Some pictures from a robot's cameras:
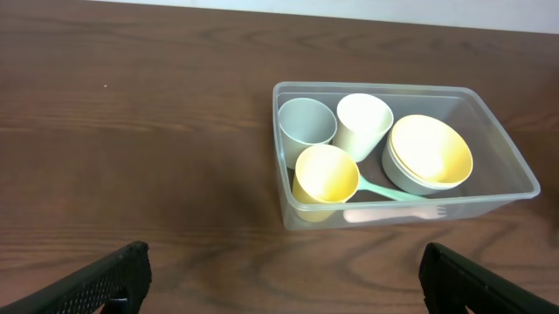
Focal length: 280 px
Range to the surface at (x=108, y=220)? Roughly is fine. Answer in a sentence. In camera coordinates, the surface at (x=108, y=220) has a depth of 344 mm.
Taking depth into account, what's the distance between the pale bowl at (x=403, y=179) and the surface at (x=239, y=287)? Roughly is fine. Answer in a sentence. A straight line from the pale bowl at (x=403, y=179) to the surface at (x=239, y=287) would be 256 mm long.
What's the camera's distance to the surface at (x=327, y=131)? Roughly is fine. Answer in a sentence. Seen from the camera, the surface at (x=327, y=131) lies at a depth of 378 mm.
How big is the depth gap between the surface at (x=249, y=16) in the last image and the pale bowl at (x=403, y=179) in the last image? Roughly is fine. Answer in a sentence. The depth gap between the pale bowl at (x=403, y=179) in the last image and the farther surface at (x=249, y=16) in the last image is 237 mm.
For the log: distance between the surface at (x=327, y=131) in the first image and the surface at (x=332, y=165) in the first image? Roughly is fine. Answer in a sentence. Going straight from the surface at (x=327, y=131) in the first image to the surface at (x=332, y=165) in the first image covers 55 mm.
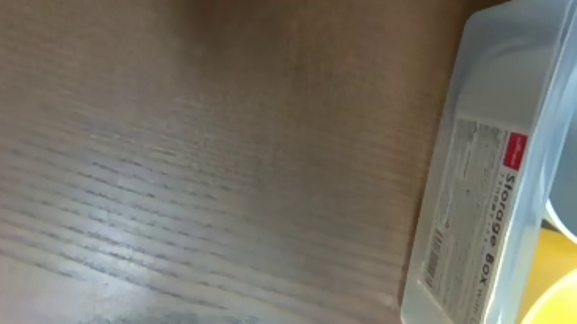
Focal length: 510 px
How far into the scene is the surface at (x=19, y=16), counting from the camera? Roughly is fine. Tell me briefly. The surface at (x=19, y=16) sits 211 mm from the camera.
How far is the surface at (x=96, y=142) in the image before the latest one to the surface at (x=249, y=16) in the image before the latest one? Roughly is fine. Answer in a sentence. The Euclidean distance from the surface at (x=96, y=142) in the image before the latest one to the surface at (x=249, y=16) in the image before the latest one measures 417 mm.
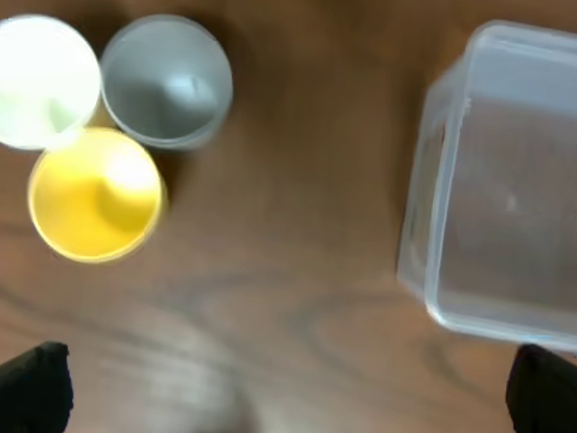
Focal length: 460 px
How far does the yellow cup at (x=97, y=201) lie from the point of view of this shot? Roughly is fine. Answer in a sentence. Relative to the camera, the yellow cup at (x=97, y=201) sits at a depth of 341 mm.
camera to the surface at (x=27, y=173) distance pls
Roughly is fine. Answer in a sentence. Measured from the camera, the surface at (x=27, y=173) is 341 mm away.
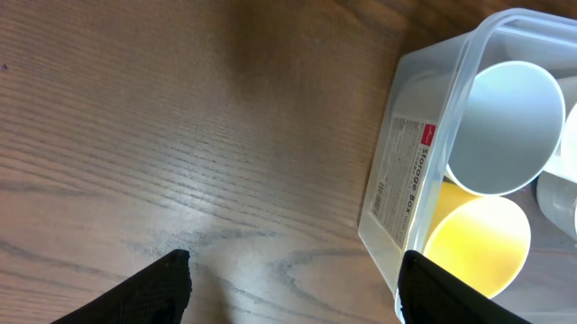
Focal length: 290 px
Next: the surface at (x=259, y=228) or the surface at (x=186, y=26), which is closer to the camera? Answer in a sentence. Between the surface at (x=259, y=228) and the surface at (x=186, y=26), the one closer to the camera is the surface at (x=186, y=26).
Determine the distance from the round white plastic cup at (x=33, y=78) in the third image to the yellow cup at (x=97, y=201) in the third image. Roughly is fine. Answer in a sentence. The actual distance between the round white plastic cup at (x=33, y=78) in the third image and the yellow cup at (x=97, y=201) in the third image is close to 95 mm.
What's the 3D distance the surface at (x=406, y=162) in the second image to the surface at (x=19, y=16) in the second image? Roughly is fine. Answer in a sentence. The surface at (x=406, y=162) in the second image and the surface at (x=19, y=16) in the second image sit about 184 mm from each other.
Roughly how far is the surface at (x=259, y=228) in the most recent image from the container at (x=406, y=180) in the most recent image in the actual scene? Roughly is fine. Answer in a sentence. The estimated distance from the container at (x=406, y=180) in the most recent image to the surface at (x=259, y=228) in the most recent image is 129 mm.
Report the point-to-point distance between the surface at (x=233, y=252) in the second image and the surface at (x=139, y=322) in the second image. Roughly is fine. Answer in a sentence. A straight line from the surface at (x=233, y=252) in the second image to the surface at (x=139, y=322) in the second image would be 57 mm long.
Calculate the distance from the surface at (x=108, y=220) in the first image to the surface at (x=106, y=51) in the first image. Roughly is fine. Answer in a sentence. The surface at (x=108, y=220) in the first image and the surface at (x=106, y=51) in the first image sit about 330 mm from each other.
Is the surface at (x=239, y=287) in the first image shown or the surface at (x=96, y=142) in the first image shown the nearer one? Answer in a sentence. Of the surface at (x=239, y=287) in the first image shown and the surface at (x=96, y=142) in the first image shown, the shallower in depth is the surface at (x=239, y=287) in the first image shown.
